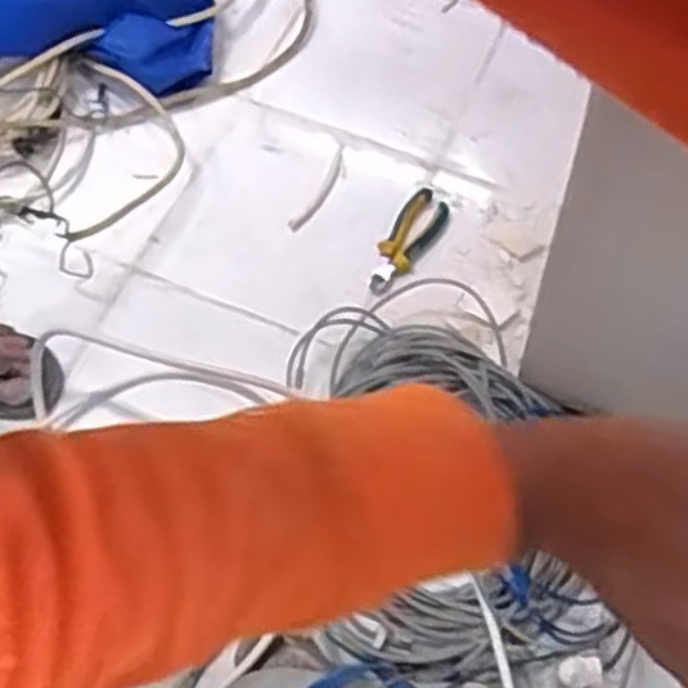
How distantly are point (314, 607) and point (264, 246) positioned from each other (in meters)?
0.979

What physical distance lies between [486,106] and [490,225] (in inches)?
7.62

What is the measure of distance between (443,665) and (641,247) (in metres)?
0.502

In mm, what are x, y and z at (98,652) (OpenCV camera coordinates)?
(-73, 91, 305)

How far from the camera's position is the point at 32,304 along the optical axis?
4.095 feet

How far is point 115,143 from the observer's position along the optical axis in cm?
132.0

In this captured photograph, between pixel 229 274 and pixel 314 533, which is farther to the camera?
pixel 229 274

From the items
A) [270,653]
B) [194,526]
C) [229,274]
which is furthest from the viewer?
[229,274]

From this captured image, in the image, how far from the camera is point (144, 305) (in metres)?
1.236

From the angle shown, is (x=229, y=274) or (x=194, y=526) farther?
(x=229, y=274)

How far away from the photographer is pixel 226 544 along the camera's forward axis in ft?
1.026

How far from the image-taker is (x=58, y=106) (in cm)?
131.6

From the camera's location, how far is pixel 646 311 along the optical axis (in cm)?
76.2

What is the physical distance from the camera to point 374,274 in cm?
121.7

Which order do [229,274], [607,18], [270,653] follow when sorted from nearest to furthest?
1. [607,18]
2. [270,653]
3. [229,274]

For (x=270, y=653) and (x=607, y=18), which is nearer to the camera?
(x=607, y=18)

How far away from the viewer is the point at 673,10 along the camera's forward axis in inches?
5.26

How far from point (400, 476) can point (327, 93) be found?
1.128 metres

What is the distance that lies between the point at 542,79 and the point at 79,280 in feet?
2.242

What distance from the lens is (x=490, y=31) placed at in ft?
4.369

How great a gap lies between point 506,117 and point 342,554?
109.1 centimetres

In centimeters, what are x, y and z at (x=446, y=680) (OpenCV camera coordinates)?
(10.6, 33.2, 99.1)

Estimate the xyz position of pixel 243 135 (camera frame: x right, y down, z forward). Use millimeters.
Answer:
(-141, -299, 1340)
